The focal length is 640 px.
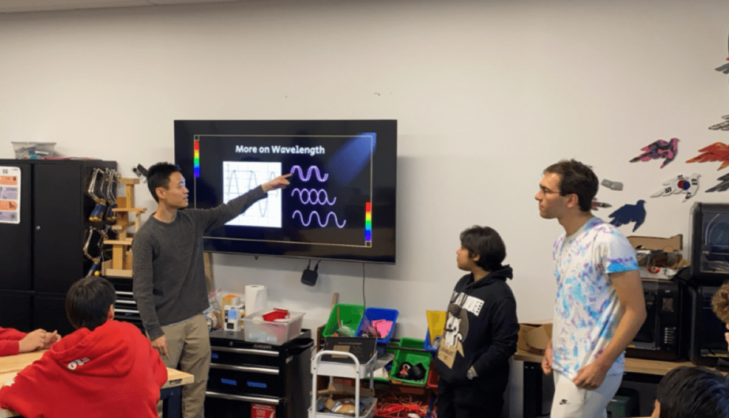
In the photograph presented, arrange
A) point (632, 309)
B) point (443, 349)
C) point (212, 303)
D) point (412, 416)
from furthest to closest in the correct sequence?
point (212, 303) → point (412, 416) → point (443, 349) → point (632, 309)

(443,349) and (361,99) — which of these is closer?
(443,349)

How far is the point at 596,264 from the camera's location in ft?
7.41

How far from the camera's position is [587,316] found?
7.52 ft

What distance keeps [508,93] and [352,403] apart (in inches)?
79.7

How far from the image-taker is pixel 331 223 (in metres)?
4.00

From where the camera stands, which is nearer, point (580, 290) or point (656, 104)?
point (580, 290)

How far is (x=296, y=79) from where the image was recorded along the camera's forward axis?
424 centimetres

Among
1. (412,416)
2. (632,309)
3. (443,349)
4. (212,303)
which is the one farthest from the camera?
(212,303)

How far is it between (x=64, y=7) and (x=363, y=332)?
3.17 m

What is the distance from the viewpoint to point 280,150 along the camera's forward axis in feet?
13.4

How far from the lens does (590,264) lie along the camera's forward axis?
7.45 feet

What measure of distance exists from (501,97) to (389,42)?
2.59ft

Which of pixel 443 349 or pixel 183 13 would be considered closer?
pixel 443 349

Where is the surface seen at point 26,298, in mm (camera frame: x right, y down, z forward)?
(-2336, 619, 4430)

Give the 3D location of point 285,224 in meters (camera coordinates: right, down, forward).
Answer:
(-0.50, 0.10, 4.10)

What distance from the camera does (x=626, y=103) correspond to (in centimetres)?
365

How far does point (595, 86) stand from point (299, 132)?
1.78m

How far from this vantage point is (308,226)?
405 centimetres

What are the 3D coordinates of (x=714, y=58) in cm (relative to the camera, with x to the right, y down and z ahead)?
(193, -83, 354)

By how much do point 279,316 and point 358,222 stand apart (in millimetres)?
747

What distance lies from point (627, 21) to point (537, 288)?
162 cm

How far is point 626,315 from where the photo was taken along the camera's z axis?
2.21 m
